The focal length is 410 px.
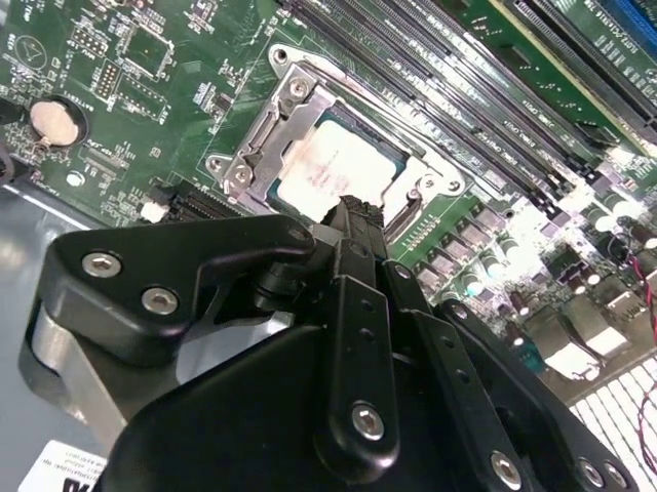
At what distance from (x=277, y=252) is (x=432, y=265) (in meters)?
0.12

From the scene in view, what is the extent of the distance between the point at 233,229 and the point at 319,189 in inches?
3.49

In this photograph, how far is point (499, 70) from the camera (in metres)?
0.16

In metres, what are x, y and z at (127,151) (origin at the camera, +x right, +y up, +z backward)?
(-0.091, 0.043, -0.185)

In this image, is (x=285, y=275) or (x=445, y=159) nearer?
(x=285, y=275)

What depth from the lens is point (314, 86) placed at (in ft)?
0.53

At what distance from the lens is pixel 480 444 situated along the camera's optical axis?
2.64 inches

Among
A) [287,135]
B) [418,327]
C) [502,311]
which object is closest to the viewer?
[418,327]

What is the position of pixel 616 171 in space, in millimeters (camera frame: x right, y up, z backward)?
(119, 30, -165)

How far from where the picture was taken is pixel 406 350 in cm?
9.7

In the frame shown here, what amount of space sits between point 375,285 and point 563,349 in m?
0.14

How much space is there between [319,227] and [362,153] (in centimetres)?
5.7

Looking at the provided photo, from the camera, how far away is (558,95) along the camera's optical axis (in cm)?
14.8

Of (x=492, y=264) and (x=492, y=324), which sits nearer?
(x=492, y=264)

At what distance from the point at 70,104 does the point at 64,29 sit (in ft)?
0.10

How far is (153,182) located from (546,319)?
214 millimetres

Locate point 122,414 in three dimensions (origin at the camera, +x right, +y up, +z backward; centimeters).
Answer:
(-3.0, -2.5, -6.0)

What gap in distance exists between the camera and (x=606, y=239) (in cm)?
19.6

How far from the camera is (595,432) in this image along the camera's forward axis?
19.1cm

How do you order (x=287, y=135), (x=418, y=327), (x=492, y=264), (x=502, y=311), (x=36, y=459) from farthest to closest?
(x=502, y=311) → (x=492, y=264) → (x=287, y=135) → (x=36, y=459) → (x=418, y=327)

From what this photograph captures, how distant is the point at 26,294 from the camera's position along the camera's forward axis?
15.9 cm

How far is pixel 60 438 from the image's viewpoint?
0.13 m

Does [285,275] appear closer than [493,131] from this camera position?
Yes
